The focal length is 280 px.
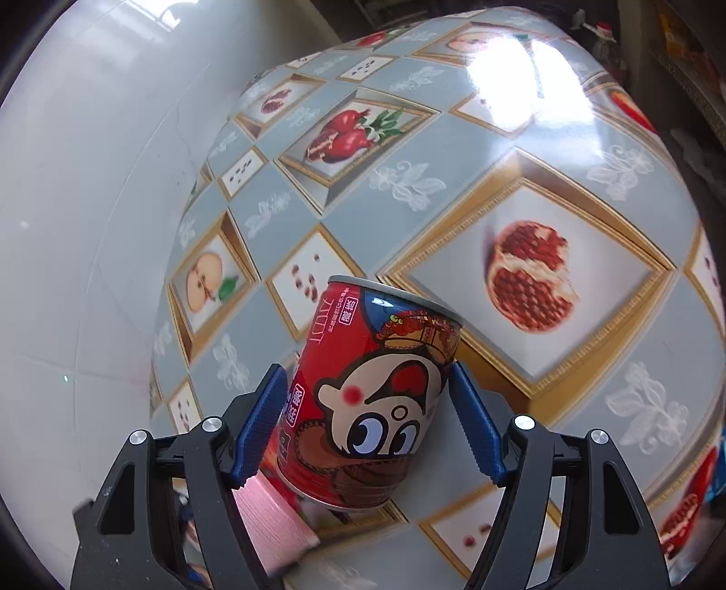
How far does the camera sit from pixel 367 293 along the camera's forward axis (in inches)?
3.69

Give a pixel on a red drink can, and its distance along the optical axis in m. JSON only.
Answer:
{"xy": [367, 400], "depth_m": 0.088}

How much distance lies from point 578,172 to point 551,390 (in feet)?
0.43

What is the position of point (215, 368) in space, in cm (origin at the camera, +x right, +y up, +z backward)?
(-13.9, -6.3, -21.7)

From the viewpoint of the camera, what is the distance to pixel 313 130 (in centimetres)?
25.6

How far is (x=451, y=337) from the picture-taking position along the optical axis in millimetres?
102

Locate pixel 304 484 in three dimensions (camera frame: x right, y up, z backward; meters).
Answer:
(-0.026, -0.072, -0.088)

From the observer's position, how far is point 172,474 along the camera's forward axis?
55 mm

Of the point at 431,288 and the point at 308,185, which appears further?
the point at 308,185

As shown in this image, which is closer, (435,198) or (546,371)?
(546,371)

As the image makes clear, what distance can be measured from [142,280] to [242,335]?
25.6 cm

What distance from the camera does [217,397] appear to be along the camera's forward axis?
0.679 ft

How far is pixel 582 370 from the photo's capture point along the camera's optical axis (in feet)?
0.34

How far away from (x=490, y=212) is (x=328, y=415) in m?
0.14

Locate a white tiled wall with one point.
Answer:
(91,226)

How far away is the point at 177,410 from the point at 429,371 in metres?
0.28

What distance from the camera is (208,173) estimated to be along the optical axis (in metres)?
0.33

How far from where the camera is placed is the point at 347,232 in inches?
7.52

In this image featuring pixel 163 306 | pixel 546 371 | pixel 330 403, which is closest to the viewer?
pixel 330 403
